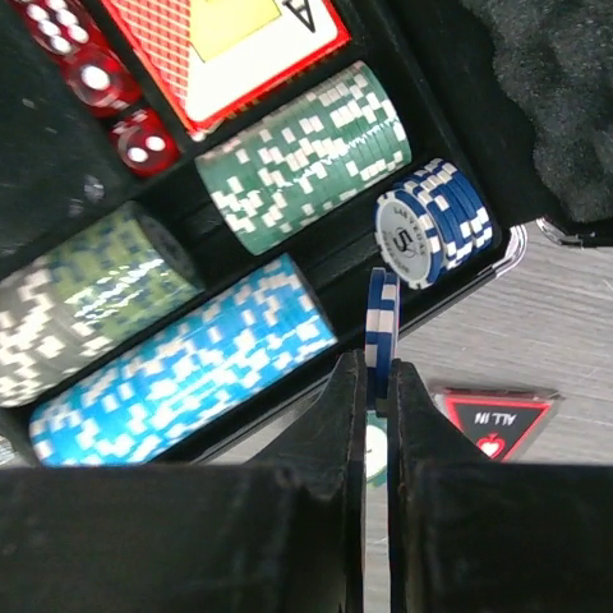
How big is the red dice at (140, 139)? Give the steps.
Real span ≈ 2.0 cm
Edge pixels: (127, 119), (161, 170)
Apparent span = √((161 - 127)² + (170 - 119)²) = 61 px
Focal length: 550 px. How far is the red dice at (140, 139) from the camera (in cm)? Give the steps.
Depth = focal length × real span / apparent span = 550 × 2.0 / 61 = 18.0 cm
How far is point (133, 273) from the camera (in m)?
0.18
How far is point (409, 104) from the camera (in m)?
0.20
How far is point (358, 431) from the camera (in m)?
0.09
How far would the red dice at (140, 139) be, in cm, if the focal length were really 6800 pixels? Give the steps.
Depth = focal length × real span / apparent span = 6800 × 2.0 / 61 = 223.0 cm
